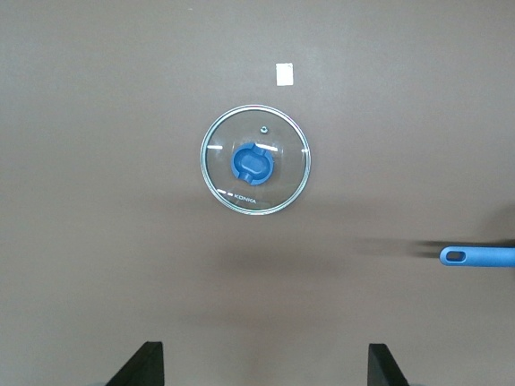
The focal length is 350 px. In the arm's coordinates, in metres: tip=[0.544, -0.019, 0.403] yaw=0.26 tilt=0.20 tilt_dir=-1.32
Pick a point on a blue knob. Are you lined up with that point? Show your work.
Blue knob: at (252, 160)
Going straight down, the gripper lands at: (282, 187)
Gap right in the image ~ -0.044 m
Gap up in the image ~ 0.046 m
Image right, in the arm's axes = (cos(yaw), sin(yaw)) = (cos(0.26), sin(0.26)) = (0.966, 0.257)
Image up, in the arm's axes = (-sin(yaw), cos(yaw)) = (-0.257, 0.966)
Move = gap right * image right + gap up * image up = -0.044 * (0.966, 0.257) + 0.046 * (-0.257, 0.966) = (-0.054, 0.033) m
Goal = tip + move = (0.544, -0.019) + (-0.054, 0.033) = (0.490, 0.014) m
Length of the move = sqrt((-0.054)**2 + 0.033**2) = 0.063 m
Lined up (within 0.02 m)? 0.063 >= 0.02, so no
